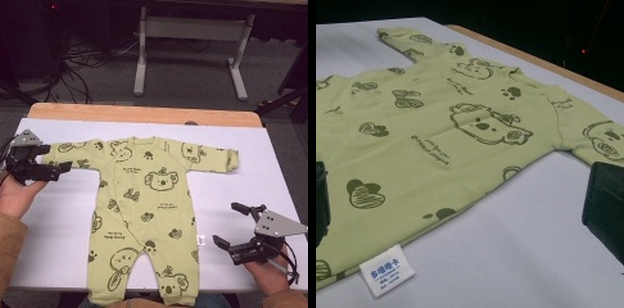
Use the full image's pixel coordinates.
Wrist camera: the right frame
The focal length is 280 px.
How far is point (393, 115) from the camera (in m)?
0.29
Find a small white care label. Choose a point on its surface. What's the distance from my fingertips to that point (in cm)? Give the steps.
Where the fingertips would meet: at (454, 170), depth ≈ 11.2 cm
Small white care label: at (388, 278), depth ≈ 15.5 cm
Ahead = object depth - fingertip depth = 15.5 - 11.2 = 4.3 cm
Right of the fingertips ≈ -3.3 cm
Down from the fingertips ≈ 6.2 cm
Straight-line distance = √(ahead² + right² + down²) = √(4.3² + (-3.3)² + 6.2²) = 8.2 cm
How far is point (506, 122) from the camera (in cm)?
30.5
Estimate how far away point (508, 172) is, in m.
0.23
